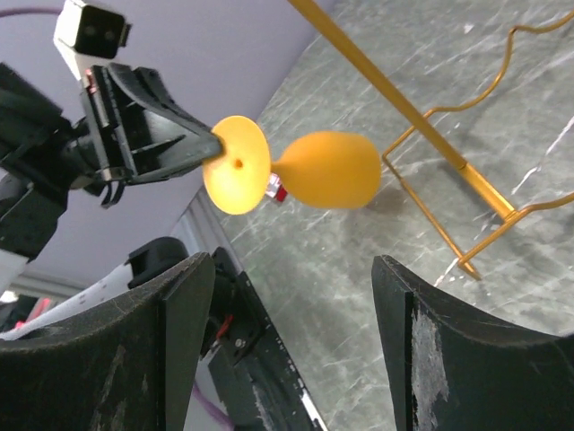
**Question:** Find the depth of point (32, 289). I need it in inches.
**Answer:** 29.3 inches.

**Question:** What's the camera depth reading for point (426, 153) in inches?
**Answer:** 16.6 inches.

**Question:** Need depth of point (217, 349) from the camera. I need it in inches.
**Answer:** 22.0 inches.

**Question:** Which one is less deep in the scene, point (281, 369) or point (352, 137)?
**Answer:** Point (352, 137).

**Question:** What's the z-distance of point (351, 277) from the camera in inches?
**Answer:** 17.1 inches.

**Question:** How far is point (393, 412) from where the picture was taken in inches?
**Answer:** 13.5 inches.

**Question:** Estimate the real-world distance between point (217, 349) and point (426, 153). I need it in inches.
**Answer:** 15.2 inches.

